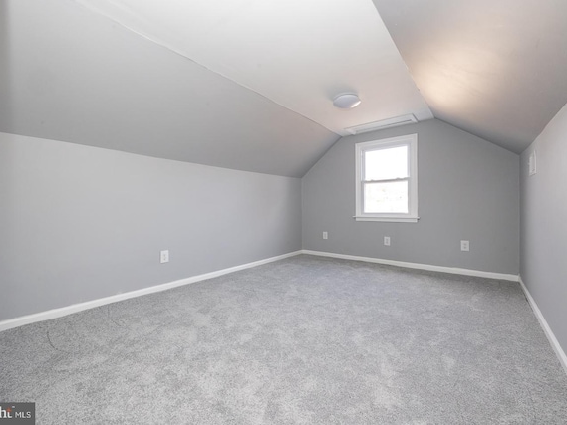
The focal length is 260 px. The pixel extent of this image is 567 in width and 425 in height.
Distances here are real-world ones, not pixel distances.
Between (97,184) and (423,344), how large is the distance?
9.36ft

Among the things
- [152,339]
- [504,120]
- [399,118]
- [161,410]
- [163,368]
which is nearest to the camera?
[161,410]

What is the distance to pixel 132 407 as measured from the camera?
1.12 m

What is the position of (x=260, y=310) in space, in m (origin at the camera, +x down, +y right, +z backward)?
(0.84, -0.20, -2.19)

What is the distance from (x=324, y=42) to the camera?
174 centimetres

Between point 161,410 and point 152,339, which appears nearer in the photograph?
point 161,410

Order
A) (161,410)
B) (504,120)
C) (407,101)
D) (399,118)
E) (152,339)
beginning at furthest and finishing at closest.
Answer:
1. (399,118)
2. (407,101)
3. (504,120)
4. (152,339)
5. (161,410)

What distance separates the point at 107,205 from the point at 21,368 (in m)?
1.33

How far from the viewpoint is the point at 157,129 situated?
2.41 meters

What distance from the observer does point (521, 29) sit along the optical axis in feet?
3.35

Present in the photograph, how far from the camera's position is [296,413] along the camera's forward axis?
1.09 metres

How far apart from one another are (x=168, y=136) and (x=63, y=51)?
3.33 feet

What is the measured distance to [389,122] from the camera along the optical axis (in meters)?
3.49

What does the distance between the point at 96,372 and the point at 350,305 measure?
6.04ft

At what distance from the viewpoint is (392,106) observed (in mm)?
2894

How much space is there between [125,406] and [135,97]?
80.8 inches

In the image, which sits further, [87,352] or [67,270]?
[67,270]

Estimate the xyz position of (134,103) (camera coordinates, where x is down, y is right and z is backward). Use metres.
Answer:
(-0.89, -1.22, -2.09)

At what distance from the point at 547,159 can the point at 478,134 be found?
142 cm

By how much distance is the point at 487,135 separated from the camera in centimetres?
280

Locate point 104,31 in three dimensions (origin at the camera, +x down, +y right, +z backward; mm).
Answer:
(-1102, -1089, -1557)

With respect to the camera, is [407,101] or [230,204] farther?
[230,204]

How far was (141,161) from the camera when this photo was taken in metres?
2.58
